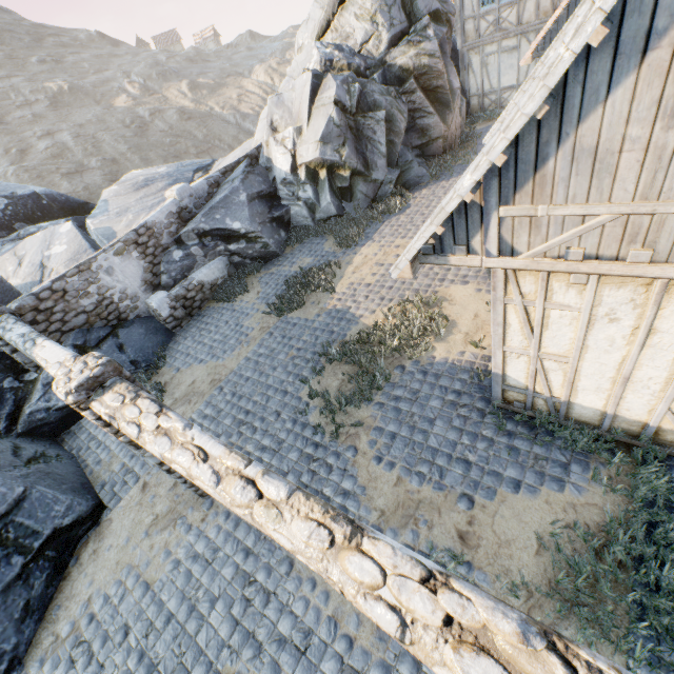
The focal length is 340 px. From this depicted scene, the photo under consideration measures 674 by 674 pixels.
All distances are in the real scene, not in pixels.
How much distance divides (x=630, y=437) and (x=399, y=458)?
10.8 feet

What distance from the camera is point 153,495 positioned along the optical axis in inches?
264

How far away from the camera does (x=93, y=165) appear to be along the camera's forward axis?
35875mm

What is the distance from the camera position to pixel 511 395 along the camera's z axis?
549cm

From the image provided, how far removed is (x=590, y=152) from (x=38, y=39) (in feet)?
349

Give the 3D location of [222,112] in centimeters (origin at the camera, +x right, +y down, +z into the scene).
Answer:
(-1633, -3213, 4816)

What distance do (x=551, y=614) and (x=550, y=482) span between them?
1548 mm

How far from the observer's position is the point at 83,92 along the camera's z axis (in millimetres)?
50656

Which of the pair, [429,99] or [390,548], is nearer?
[390,548]

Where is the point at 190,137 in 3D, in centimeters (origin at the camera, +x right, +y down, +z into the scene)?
(-1873, -2545, 4297)

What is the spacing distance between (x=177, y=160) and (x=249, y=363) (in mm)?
39471

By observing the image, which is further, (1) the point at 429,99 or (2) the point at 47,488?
(1) the point at 429,99

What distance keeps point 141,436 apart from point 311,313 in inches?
245

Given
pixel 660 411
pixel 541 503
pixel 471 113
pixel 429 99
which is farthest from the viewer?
pixel 471 113

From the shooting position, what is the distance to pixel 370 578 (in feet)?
6.78

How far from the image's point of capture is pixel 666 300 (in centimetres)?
331

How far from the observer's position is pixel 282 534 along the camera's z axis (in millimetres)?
2486

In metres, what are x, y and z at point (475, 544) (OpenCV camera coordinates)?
(1.86, 2.79, 4.52)

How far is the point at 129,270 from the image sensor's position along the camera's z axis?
10320 millimetres

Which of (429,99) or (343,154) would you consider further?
(429,99)

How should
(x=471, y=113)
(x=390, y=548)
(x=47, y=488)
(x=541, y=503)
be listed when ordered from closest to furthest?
(x=390, y=548)
(x=541, y=503)
(x=47, y=488)
(x=471, y=113)

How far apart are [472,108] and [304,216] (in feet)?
37.0

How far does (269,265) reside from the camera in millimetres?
12422
